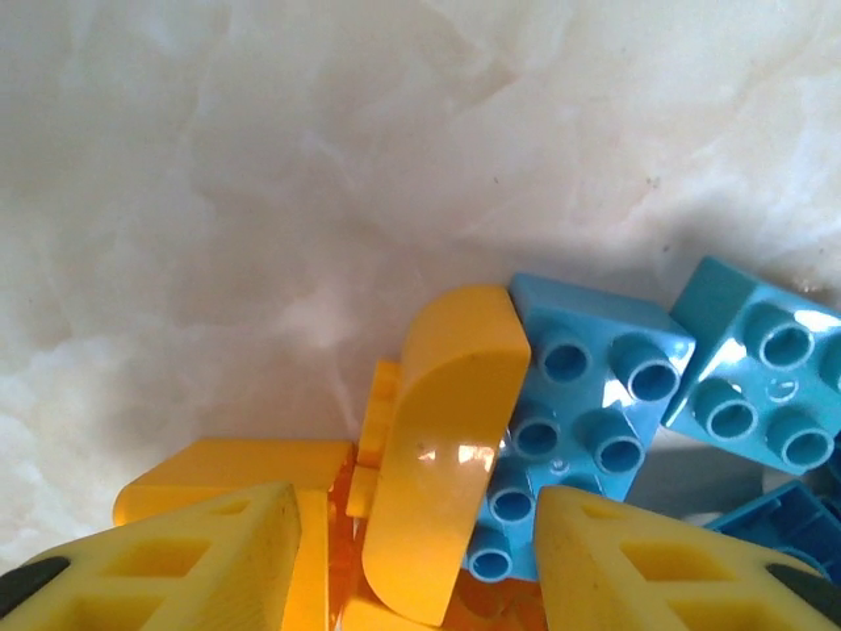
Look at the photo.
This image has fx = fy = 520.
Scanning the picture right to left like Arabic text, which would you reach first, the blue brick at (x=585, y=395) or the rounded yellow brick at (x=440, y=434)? the blue brick
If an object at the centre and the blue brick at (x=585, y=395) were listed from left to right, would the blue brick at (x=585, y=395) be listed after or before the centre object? after
